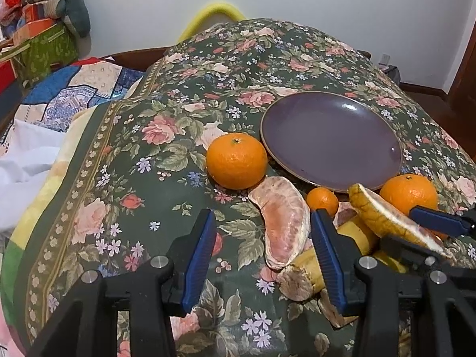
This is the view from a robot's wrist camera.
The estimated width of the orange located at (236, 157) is 2.4 inches.
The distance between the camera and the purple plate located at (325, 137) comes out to 12.9 inches.
